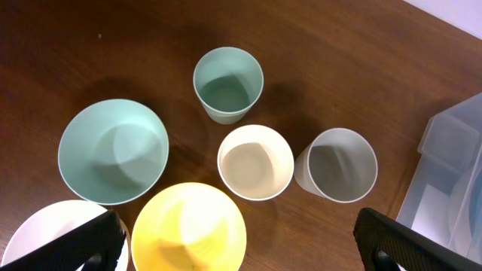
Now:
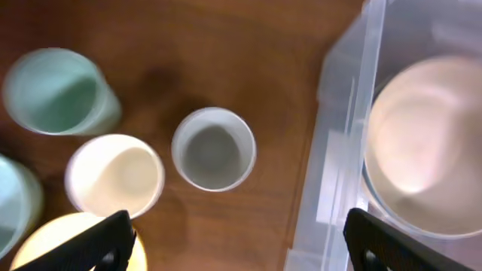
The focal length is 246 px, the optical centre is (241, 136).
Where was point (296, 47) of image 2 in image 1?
[407, 99]
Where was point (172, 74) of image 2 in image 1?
[295, 93]
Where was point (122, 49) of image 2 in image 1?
[259, 61]
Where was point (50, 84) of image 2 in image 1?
[212, 73]
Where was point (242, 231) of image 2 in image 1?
[323, 253]
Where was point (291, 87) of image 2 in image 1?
[395, 134]
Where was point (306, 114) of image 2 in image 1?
[405, 162]
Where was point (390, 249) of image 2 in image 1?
on the gripper
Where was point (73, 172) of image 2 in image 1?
[223, 147]
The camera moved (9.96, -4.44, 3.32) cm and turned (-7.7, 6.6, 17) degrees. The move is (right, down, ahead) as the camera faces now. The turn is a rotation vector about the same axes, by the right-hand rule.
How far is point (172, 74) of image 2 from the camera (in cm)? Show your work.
Match in image 1: (295, 93)
Lens distortion: small
With the camera's turn undone = (295, 93) rotated by (7.7, -6.6, -17) degrees = (248, 49)
Disparity in x = 248 - 172 = 76 px
Pixels from centre = 248 - 241 = 7 px
Depth = (focal length * move right - pixels from centre * move ahead) / disparity = (246 * 9.96 - 7 * 3.32) / 76 = (2450.16 - 23.24) / 76 = 2426.92 / 76 = 31.9 cm
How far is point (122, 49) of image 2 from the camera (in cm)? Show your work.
Match in image 1: (259, 61)
Lens distortion: small
With the camera's turn undone = (259, 61) rotated by (7.7, -6.6, -17) degrees = (202, 25)
Disparity in x = 202 - 122 = 80 px
Pixels from centre = 202 - 241 = -39 px
Depth = (focal length * move right - pixels from centre * move ahead) / disparity = (246 * 9.96 - (-39) * 3.32) / 80 = (2450.16 - (-129.48)) / 80 = 2579.64 / 80 = 32.2 cm
